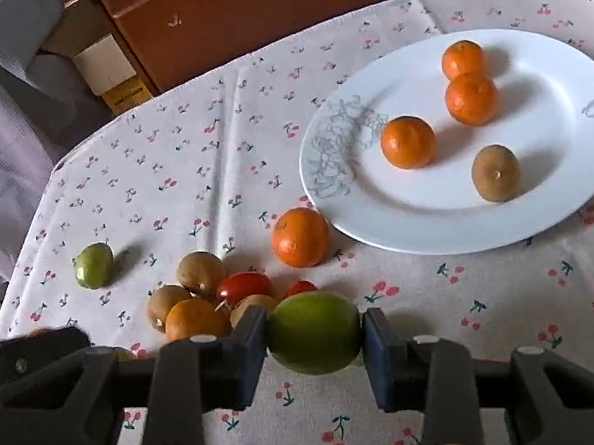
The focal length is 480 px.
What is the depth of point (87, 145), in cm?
50.1
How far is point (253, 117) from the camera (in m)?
0.391
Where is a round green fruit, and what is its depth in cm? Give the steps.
Pixel: (312, 329)
Edge pixels: (314, 291), (314, 374)
Apparent span = 374 − 291 = 83 px
True span ≈ 2.5 cm
Depth = focal length × true span ÷ apparent span = 480 × 2.5 ÷ 83 = 14.5 cm
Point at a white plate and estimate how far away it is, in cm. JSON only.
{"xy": [563, 119], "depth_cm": 25.4}
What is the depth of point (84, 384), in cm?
7.4
